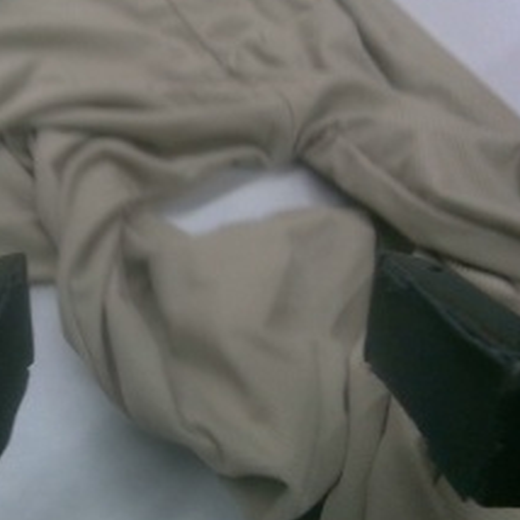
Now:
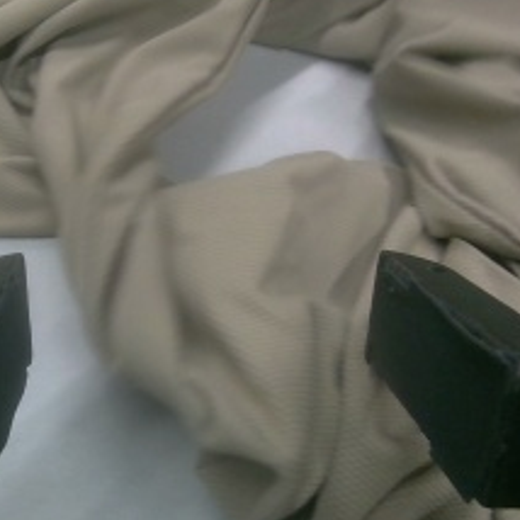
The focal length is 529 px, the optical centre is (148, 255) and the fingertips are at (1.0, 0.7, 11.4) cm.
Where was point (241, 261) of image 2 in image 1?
[245, 304]
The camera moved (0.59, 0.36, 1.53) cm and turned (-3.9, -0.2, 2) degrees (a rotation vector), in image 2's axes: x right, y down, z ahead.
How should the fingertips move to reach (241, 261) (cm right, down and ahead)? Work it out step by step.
In image 1: (245, 304)
Lens distortion: small
With the camera's turn undone = (245, 304) rotated by (3.9, 0.2, -2) degrees = (248, 264)
Shift in x = 248 - 241 = 7 px, too small to triangulate
Depth ≈ 10.7 cm
Right of the camera = (x - centre x) * depth / focal length = (241 - 148) * 10.7 / 529 = 1.9 cm
Down from the camera = (y - centre y) * depth / focal length = (261 - 255) * 10.7 / 529 = 0.1 cm
Offset = (right, down, depth) - fingertips = (1.9, 0.1, 10.7) - (1.0, 0.7, 11.4) = (0.9, -0.6, -0.7) cm
Would the fingertips close on that exact spot? yes
